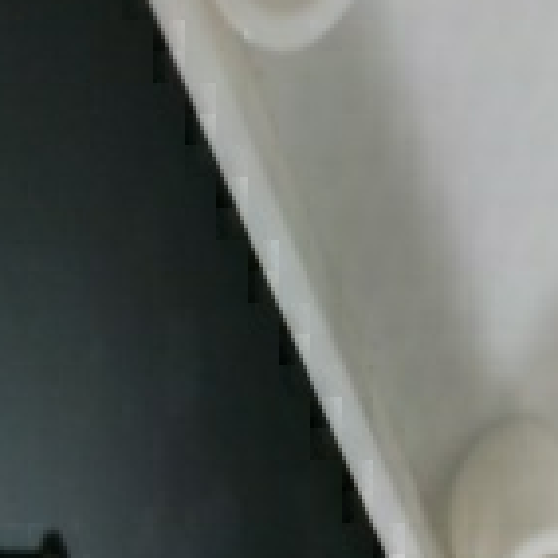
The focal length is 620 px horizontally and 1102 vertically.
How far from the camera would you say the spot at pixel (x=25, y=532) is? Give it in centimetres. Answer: 17.1cm
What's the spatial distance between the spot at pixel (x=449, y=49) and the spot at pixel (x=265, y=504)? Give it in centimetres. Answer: 8.4cm
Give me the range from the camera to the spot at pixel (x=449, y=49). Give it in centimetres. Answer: 13.7cm
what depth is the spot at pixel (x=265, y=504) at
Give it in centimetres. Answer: 17.1cm
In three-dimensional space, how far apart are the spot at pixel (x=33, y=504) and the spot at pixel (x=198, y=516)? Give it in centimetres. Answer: 4.4cm
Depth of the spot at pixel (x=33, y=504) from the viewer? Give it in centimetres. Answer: 16.9cm
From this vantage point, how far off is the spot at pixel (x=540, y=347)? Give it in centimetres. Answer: 15.8cm
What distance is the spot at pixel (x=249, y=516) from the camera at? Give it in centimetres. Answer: 17.2cm
